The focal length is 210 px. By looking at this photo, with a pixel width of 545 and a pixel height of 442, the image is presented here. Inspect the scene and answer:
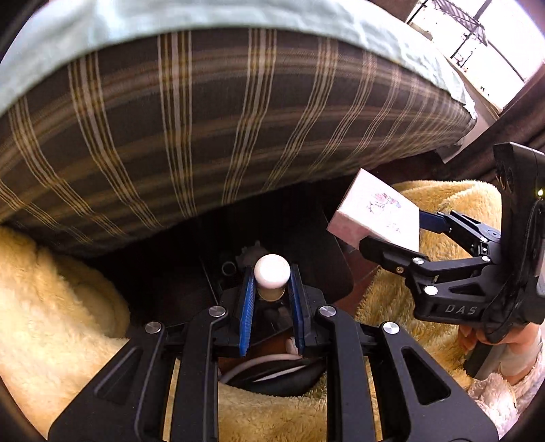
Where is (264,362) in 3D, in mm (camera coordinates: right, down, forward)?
(-18, 285, 344)

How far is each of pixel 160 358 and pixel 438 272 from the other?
147mm

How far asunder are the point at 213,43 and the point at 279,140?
0.270ft

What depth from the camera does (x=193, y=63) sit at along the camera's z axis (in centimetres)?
6.4

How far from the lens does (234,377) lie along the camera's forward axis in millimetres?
320

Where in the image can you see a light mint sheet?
(191, 17)

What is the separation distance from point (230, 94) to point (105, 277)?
295mm

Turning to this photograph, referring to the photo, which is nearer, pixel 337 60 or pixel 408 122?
pixel 337 60

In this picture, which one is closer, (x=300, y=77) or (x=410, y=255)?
(x=300, y=77)

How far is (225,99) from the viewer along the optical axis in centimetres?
8.7

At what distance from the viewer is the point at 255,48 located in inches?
2.79

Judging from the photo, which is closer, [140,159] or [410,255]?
[140,159]

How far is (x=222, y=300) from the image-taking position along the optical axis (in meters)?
0.089

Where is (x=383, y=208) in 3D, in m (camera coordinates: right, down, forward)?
(0.088, -0.009, 0.152)

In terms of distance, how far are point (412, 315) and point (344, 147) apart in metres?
0.206

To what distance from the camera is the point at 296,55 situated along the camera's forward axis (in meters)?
0.081

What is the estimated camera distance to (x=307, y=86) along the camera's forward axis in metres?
0.100

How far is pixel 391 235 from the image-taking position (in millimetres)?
136
